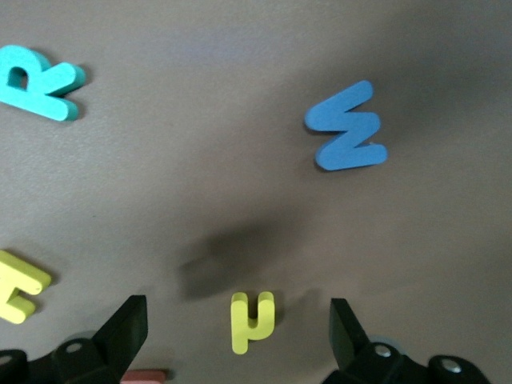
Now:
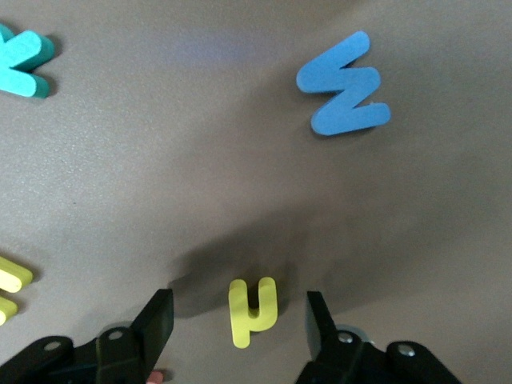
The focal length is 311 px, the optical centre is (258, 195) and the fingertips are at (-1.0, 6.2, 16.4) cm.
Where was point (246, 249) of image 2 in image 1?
[248, 265]
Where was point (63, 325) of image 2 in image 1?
[76, 323]
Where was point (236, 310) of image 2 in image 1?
[236, 320]
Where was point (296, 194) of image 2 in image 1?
[297, 219]
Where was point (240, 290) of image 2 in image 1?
[241, 303]
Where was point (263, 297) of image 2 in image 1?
[262, 309]
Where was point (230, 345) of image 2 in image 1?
[229, 350]
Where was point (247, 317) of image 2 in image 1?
[246, 326]
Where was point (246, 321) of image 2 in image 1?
[245, 330]
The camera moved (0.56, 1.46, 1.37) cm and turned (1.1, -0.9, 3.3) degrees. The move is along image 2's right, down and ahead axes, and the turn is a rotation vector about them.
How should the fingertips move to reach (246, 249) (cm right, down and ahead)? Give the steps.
In image 1: (248, 265)
Lens distortion: small
Corrected for the turn = (248, 265) rotated by (-1.1, 0.9, -3.3) degrees = (257, 272)
Shift in y = 272 − 249 = 23 px
Pixels from centre = 272 − 195 = 77 px
Depth = (focal length × move down − pixels from centre × move ahead) / shift = (311 × 1.46 − 77 × 1.37) / 23 = (454.06 − 105.49) / 23 = 348.57 / 23 = 15.2 cm
Right of the camera = (x − centre x) × depth / focal length = (246 − 258) × 15.2 / 311 = -0.6 cm
Down from the camera = (y − centre y) × depth / focal length = (249 − 195) × 15.2 / 311 = 2.6 cm
Offset = (right, down, depth) − fingertips = (-0.6, 2.6, 15.2) − (-1.0, 6.2, 16.4) = (0.4, -3.6, -1.2) cm
Would the fingertips close on that exact spot? no
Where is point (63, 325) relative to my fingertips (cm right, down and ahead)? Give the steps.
In image 1: (76, 323)
Lens distortion: small
Corrected for the turn = (76, 323) rotated by (-1.1, 0.9, -3.3) degrees = (89, 339)
Shift in x = 89 − 63 = 26 px
Pixels from centre = 89 − 258 = -169 px
Depth = (focal length × move right − pixels from centre × move ahead) / shift = (311 × 0.56 − (-169) × 1.37) / 26 = (174.16 − (-231.53)) / 26 = 405.69 / 26 = 15.6 cm
Right of the camera = (x − centre x) × depth / focal length = (63 − 258) × 15.6 / 311 = -9.8 cm
Down from the camera = (y − centre y) × depth / focal length = (325 − 195) × 15.6 / 311 = 6.5 cm
Offset = (right, down, depth) − fingertips = (-9.8, 6.5, 15.6) − (-1.0, 6.2, 16.4) = (-8.8, 0.3, -0.8) cm
Would the fingertips close on that exact spot? no
